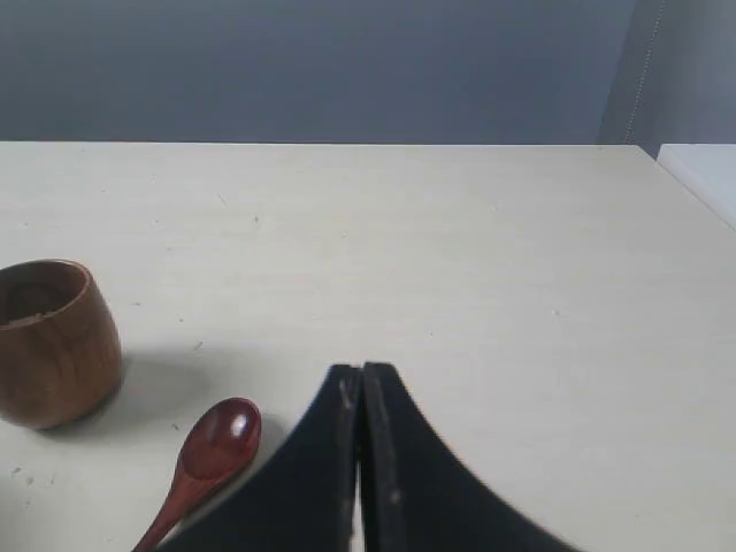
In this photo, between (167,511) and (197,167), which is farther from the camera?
(197,167)

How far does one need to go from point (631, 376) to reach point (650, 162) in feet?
1.204

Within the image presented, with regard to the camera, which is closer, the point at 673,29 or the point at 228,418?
the point at 228,418

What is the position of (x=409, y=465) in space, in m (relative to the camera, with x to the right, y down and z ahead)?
(0.006, 0.029, 0.078)

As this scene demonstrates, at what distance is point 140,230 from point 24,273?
184mm

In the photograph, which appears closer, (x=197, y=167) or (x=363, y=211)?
(x=363, y=211)

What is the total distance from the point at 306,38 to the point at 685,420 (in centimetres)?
68.1

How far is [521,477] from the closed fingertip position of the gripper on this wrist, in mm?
224

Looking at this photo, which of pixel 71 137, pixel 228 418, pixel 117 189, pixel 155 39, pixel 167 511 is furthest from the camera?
pixel 71 137

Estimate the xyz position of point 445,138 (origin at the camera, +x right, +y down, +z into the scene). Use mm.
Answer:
(128, -185, 917)

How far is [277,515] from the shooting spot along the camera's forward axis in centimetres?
6.5

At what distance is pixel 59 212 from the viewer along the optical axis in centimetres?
53.6

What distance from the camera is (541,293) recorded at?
17.50 inches

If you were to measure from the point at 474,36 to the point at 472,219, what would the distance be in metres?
0.409

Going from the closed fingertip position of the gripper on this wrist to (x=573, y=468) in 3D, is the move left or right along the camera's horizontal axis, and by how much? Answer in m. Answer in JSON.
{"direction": "right", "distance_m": 0.114}

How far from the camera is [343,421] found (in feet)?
0.296

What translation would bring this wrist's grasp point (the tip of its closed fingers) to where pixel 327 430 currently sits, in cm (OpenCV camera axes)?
(-0.5, -0.5, -3.3)

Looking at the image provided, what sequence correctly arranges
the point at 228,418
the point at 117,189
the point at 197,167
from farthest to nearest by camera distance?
the point at 197,167 → the point at 117,189 → the point at 228,418

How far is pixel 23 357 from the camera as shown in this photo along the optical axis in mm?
286

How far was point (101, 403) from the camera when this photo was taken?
345 mm

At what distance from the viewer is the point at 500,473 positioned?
12.21 inches

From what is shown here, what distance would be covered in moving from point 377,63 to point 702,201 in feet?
1.557

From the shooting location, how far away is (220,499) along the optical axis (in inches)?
11.54

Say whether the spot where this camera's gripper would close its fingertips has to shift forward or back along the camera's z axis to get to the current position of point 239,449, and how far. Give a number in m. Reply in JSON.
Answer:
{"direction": "forward", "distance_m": 0.185}

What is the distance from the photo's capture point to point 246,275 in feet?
1.500

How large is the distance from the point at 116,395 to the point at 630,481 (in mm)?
300

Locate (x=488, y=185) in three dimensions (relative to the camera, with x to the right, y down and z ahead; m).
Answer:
(0.128, -0.071, 0.599)
